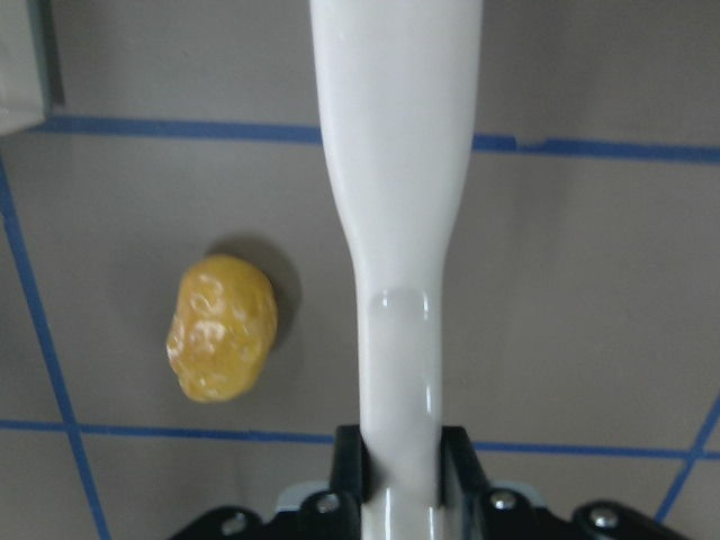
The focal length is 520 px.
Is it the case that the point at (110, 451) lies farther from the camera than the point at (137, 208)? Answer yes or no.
Yes.

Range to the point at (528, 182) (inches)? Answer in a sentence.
The distance from the camera to the point at (528, 182) comes out to 11.7 inches.

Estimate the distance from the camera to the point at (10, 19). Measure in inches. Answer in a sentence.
From the viewpoint of this photo, the point at (10, 19) is 9.9 inches away.

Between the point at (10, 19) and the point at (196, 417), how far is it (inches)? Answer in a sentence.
The segment joining the point at (196, 417) and the point at (10, 19) has a length of 10.8 inches.

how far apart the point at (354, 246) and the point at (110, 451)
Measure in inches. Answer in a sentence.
Taking depth into account, the point at (354, 246) and the point at (110, 451) are 14.4 inches apart.

